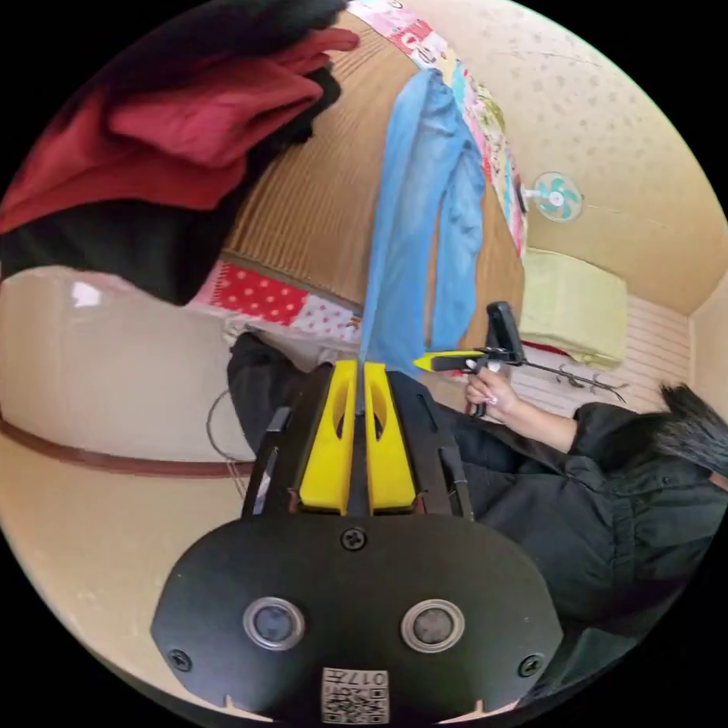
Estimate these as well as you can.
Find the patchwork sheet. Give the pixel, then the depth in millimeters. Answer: (283, 301), 265 mm
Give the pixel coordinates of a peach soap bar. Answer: Peach soap bar not visible.
